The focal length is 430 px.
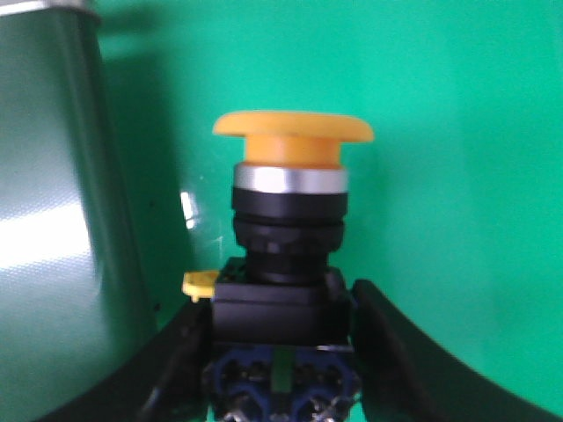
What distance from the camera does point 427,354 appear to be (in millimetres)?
79

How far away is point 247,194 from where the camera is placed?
0.329 feet

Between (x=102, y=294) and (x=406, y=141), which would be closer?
(x=102, y=294)

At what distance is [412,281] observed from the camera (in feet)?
0.578

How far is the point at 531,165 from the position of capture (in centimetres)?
17.9

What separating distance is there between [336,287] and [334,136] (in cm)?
3.6

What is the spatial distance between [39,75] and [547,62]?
0.190m

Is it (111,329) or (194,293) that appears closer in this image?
(194,293)

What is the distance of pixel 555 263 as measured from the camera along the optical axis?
180 mm

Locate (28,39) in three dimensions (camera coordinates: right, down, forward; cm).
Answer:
(-7.6, -4.9, 13.2)

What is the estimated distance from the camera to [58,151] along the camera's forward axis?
0.435 ft

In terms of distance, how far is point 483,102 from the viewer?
17.8cm

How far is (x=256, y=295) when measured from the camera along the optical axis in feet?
0.322

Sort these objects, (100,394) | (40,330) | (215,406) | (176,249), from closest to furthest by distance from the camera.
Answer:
1. (100,394)
2. (215,406)
3. (40,330)
4. (176,249)

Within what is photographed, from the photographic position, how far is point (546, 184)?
0.590ft

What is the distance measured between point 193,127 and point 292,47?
0.167 ft

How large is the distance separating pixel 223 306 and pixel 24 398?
0.078 meters

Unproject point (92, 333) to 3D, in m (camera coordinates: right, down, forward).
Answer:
(-0.056, 0.040, 0.132)

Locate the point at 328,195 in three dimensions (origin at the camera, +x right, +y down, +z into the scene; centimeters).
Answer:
(1.1, -0.1, 9.9)

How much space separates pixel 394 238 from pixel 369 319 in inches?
3.34

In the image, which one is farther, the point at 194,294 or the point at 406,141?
the point at 406,141

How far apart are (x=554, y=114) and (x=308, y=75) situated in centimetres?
10.3

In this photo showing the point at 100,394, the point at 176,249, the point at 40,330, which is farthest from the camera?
the point at 176,249
